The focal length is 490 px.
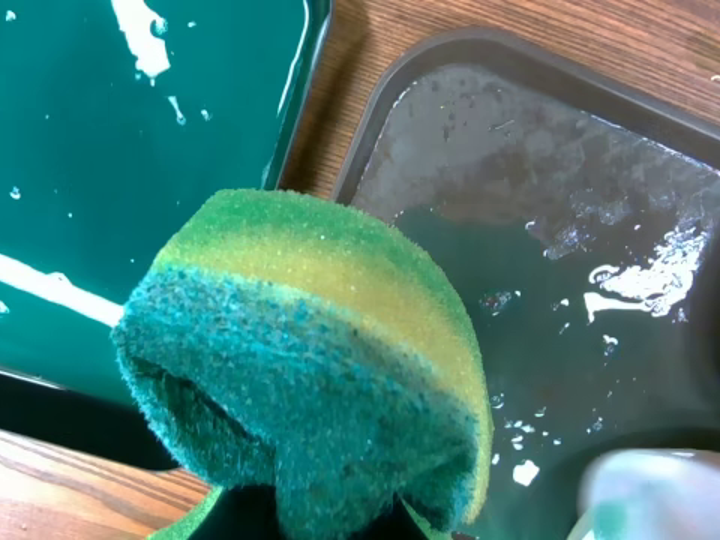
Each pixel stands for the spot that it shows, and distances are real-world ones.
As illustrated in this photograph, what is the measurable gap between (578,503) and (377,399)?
13.25 inches

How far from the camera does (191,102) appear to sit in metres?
0.227

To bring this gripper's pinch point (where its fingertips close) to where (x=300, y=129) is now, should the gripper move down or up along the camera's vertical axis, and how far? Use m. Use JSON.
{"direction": "up", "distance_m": 0.103}

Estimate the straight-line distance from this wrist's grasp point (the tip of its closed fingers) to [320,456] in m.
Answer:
0.028

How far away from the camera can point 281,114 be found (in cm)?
23.2

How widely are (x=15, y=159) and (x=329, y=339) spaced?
247 mm

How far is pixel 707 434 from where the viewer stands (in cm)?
32.1

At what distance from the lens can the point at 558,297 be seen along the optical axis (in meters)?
0.279

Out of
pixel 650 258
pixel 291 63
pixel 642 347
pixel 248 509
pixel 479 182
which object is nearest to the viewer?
pixel 248 509

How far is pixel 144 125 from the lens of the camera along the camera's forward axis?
0.229 m

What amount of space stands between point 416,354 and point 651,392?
29.6 cm

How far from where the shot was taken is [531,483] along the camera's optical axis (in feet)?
1.083

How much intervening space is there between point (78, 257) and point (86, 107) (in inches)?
3.14

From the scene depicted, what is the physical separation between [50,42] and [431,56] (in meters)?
0.176

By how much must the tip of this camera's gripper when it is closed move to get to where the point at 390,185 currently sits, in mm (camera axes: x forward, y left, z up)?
(155, -25, 77)

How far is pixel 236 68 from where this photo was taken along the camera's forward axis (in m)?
0.222

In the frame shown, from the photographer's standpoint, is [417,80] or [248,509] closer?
[248,509]

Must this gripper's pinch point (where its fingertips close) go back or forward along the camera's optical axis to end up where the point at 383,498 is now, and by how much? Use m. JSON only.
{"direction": "back", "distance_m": 0.029}

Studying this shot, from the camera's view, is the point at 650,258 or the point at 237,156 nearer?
the point at 237,156

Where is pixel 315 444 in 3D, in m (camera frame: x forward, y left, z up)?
(0.068, 0.006, -0.024)

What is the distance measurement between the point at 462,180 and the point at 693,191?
4.63 inches

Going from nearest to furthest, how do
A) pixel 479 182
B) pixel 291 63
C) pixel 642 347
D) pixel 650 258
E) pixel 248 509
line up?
1. pixel 248 509
2. pixel 291 63
3. pixel 479 182
4. pixel 650 258
5. pixel 642 347

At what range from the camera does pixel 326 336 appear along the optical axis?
0.065 m

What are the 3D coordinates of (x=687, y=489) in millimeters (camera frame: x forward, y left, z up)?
(325, -205, -139)

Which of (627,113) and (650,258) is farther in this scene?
(650,258)

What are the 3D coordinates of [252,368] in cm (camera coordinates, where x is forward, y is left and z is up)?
(6.7, 1.5, -1.4)

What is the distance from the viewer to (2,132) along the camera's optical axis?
0.739 feet
